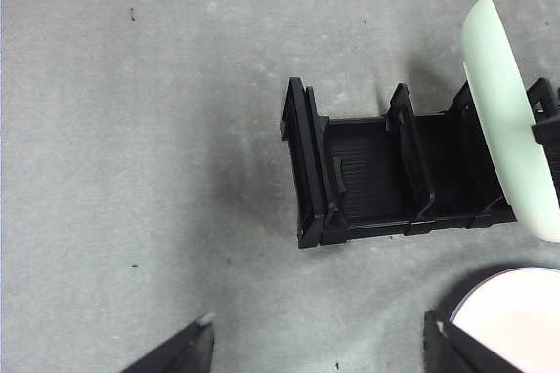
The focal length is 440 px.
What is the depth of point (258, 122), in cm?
42.3
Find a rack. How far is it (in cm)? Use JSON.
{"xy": [361, 182], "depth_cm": 41.3}
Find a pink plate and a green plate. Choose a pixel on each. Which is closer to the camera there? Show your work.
Pink plate: at (548, 327), depth ≈ 40.1 cm
Green plate: at (509, 111), depth ≈ 28.0 cm
Depths: 28.0 < 40.1
Closer: green plate
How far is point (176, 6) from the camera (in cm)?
45.2
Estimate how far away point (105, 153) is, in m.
0.388
